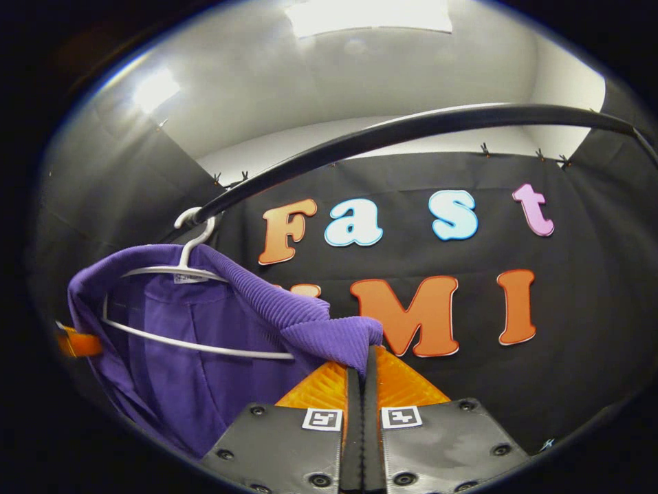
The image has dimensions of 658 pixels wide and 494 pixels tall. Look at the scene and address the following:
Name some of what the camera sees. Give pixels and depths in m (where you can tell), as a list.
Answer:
- rail (397, 133): 0.133 m
- bright light panel (369, 14)

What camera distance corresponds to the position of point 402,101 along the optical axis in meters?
1.65

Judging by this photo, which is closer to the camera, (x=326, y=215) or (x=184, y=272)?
(x=184, y=272)

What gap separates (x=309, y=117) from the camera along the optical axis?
199.6cm

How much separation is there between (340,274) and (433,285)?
1.103 feet

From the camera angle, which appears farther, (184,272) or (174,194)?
(174,194)

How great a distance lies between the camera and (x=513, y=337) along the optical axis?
1.595 feet

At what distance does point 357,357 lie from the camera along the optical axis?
0.355 ft

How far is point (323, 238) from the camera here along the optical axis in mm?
906

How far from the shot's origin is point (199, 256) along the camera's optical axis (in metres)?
0.26

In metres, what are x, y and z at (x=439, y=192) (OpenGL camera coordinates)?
(0.458, 0.265, -0.826)

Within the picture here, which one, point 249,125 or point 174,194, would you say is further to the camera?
point 249,125

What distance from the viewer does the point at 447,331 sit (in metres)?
0.59

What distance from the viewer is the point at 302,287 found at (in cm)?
82.1

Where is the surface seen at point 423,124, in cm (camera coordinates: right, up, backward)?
(6.2, 9.8, -12.1)

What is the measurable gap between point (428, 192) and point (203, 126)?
8.573ft

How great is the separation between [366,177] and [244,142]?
2133 millimetres

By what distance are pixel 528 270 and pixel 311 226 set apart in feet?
2.98
